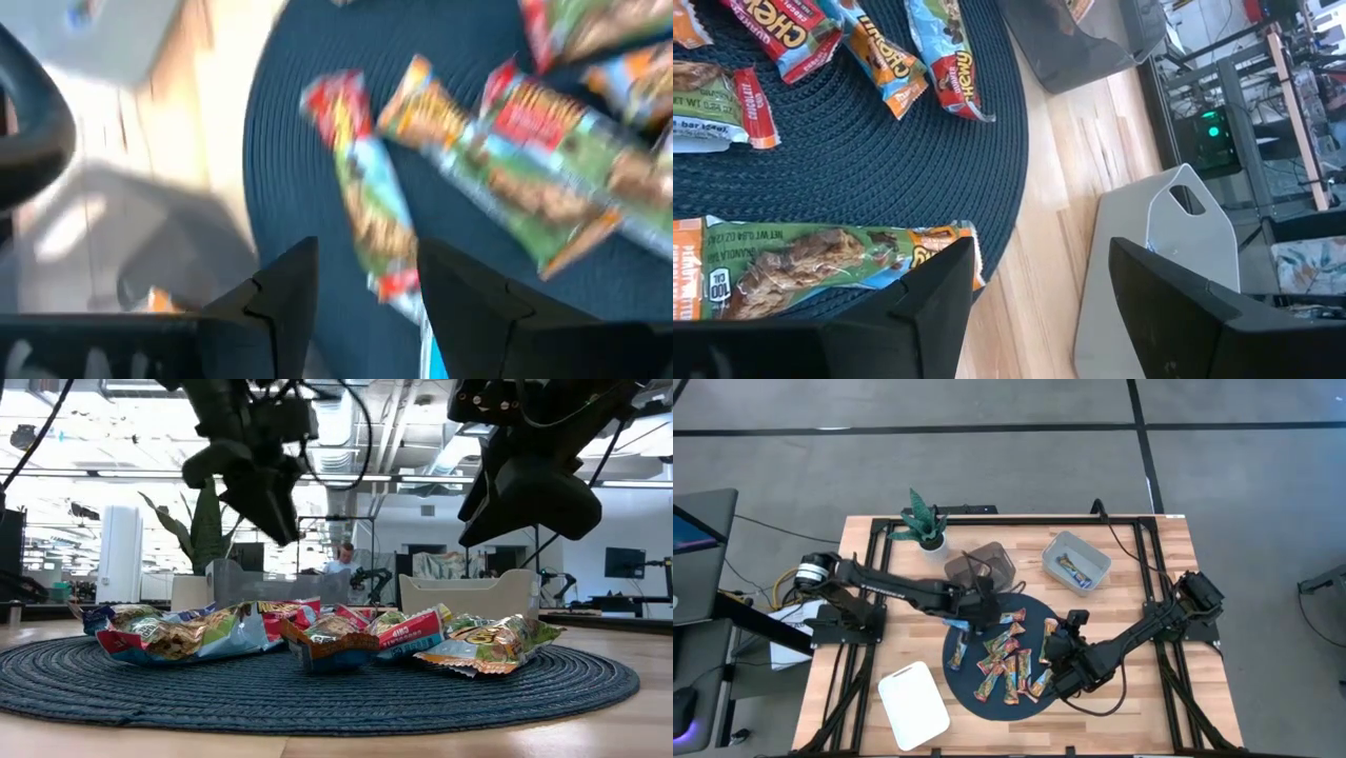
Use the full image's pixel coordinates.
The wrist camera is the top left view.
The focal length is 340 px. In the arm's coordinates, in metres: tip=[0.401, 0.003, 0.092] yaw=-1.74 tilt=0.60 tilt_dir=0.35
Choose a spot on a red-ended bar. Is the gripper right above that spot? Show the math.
Red-ended bar: pixel (363, 200)
Spot straight below the gripper: (402, 251)
Offset right in the image: about -0.020 m
Offset up in the image: about 0.027 m
Image right, in the arm's axes = (cos(yaw), sin(yaw)) = (cos(-1.74), sin(-1.74)) = (-0.168, -0.986)
Image up, in the arm's axes = (-sin(yaw), cos(yaw)) = (0.986, -0.168)
Move = offset right * image right + offset up * image up = -0.020 * (-0.168, -0.986) + 0.027 * (0.986, -0.168) = (0.030, 0.015) m
Target = tip + move = (0.401, 0.003) + (0.030, 0.015) = (0.431, 0.018) m
Distance to move = sqrt(0.030^2 + 0.015^2) = 0.034 m
Lined up (within 0.02 m)? 0.034 >= 0.02, so no
